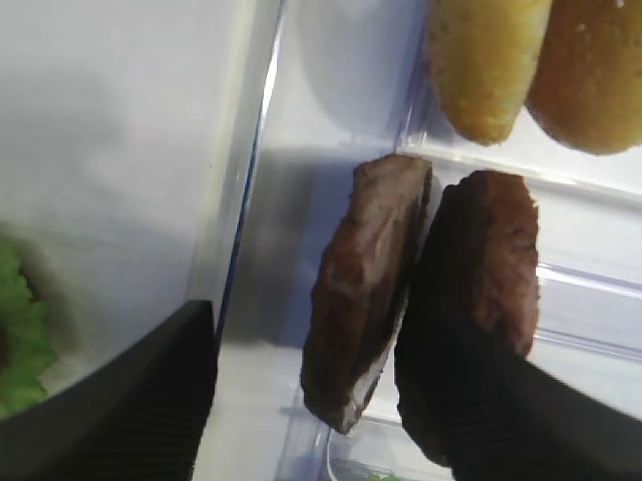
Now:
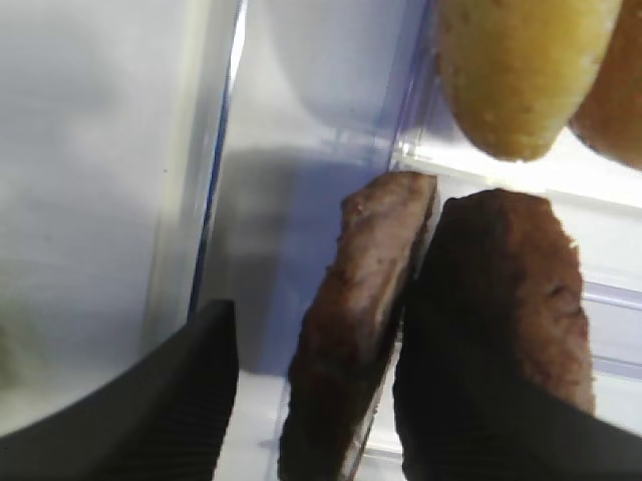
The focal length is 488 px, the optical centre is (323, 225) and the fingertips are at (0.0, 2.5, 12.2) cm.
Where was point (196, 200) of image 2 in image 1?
[233, 199]
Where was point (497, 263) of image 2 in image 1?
[474, 216]
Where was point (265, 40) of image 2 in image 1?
[296, 61]
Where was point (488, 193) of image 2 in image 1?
[475, 173]
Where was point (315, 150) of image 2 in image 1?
[334, 150]
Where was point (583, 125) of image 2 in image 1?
[544, 119]
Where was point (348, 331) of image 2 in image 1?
[356, 258]
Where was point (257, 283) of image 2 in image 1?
[281, 268]
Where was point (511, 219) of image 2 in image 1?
[489, 185]
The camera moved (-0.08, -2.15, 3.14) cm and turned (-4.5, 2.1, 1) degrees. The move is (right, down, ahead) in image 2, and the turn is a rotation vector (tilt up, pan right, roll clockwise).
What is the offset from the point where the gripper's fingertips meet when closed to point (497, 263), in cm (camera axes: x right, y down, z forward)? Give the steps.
Same point in image 1: (474, 216)
Lens distortion: small
Corrected for the turn = (474, 216) rotated by (4.5, -2.1, -1) degrees = (455, 175)
Shift in y = 175 - 263 = -88 px
Pixels from centre = 175 - 225 = -50 px
Depth = (focal length * move down - pixels from centre * move ahead) / shift = (488 * (-2.15) - (-50) * 3.14) / (-88) = (-1049.2 - (-157)) / (-88) = -892.2 / (-88) = 10.1 cm
Right of the camera = (x - centre x) * depth / focal length = (497 - 323) * 10.1 / 488 = 3.6 cm
Down from the camera = (y - centre y) * depth / focal length = (263 - 225) * 10.1 / 488 = 0.8 cm
From the fingertips = (right, down, depth) - fingertips = (3.6, 0.8, 10.1) - (0.0, 2.5, 12.2) = (3.6, -1.7, -2.1) cm
Would closing now pinch that exact spot? no
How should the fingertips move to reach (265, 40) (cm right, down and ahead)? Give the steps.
Same point in image 1: (296, 61)
Lens distortion: small
Corrected for the turn = (296, 61) rotated by (4.5, -2.1, -1) degrees = (274, 17)
Shift in y = 17 - 40 = -23 px
Pixels from centre = 17 - 225 = -208 px
Depth = (focal length * move down - pixels from centre * move ahead) / shift = (488 * (-2.15) - (-208) * 3.14) / (-23) = (-1049.2 - (-653.12)) / (-23) = -396.08 / (-23) = 17.2 cm
Right of the camera = (x - centre x) * depth / focal length = (265 - 323) * 17.2 / 488 = -2.0 cm
Down from the camera = (y - centre y) * depth / focal length = (40 - 225) * 17.2 / 488 = -6.5 cm
From the fingertips = (right, down, depth) - fingertips = (-2.0, -6.5, 17.2) - (0.0, 2.5, 12.2) = (-2.0, -9.0, 5.0) cm
Would closing now pinch that exact spot? no
